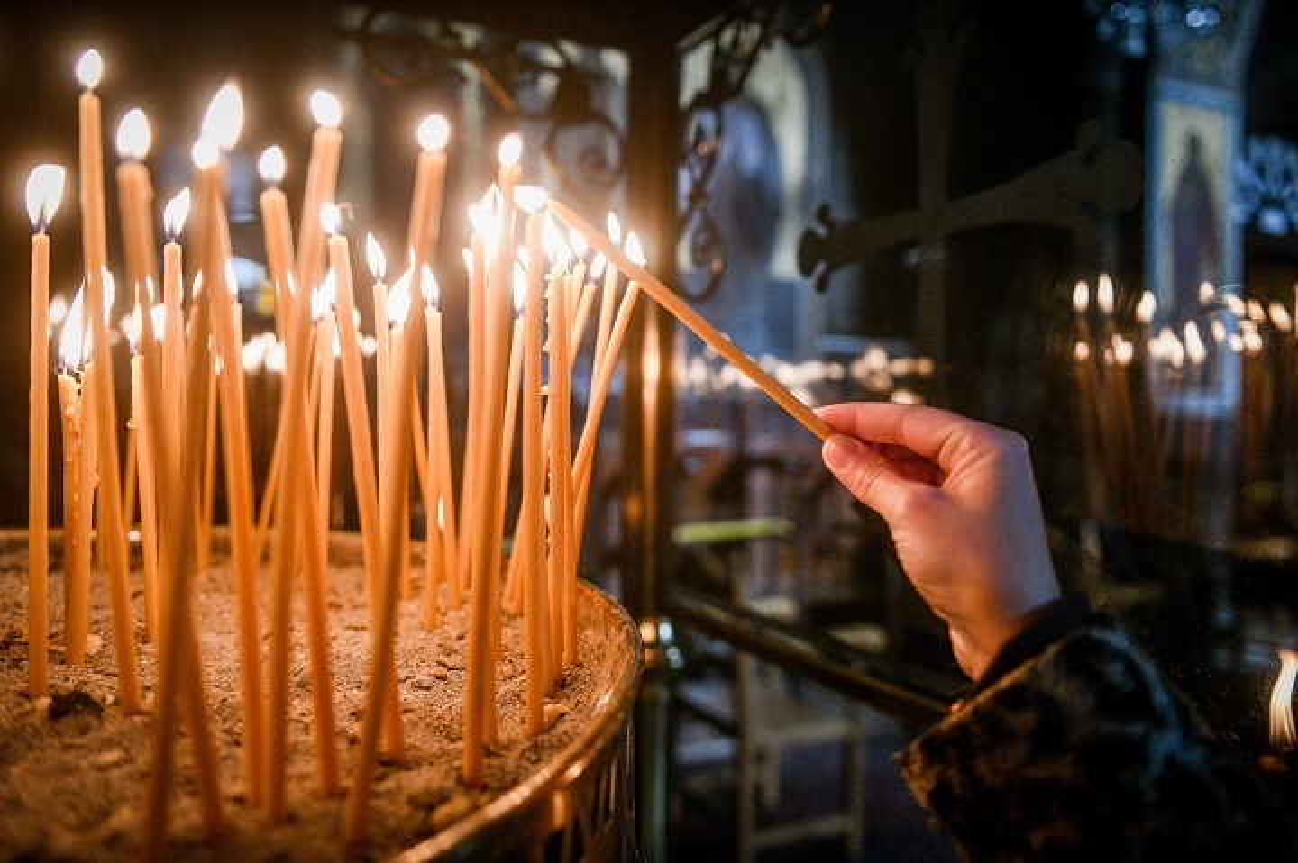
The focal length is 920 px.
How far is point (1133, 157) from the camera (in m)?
0.538
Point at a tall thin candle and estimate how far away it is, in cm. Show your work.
Position in the image: (38, 429)
Opposite edges: (35, 696), (42, 166)
Span in the image = √((42 - 35)² + (696 - 166)²) = 530 px
Physical span ≈ 22.5 cm
Depth = focal length × physical span / span in the image = 920 × 22.5 / 530 = 39.1 cm
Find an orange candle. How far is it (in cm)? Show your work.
Position in the image: (105, 375)
Opposite edges: (83, 56), (127, 710)
Span in the image = √((127 - 83)² + (710 - 56)²) = 655 px
Physical span ≈ 24.0 cm
Depth = focal length × physical span / span in the image = 920 × 24.0 / 655 = 33.7 cm
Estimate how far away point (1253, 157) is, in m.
0.548
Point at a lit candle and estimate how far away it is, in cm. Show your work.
Position in the image: (384, 590)
Opposite edges: (352, 844), (411, 319)
Span in the image = √((411 - 352)² + (844 - 319)²) = 528 px
Physical span ≈ 16.7 cm
Depth = focal length × physical span / span in the image = 920 × 16.7 / 528 = 29.1 cm
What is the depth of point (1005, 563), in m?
0.394
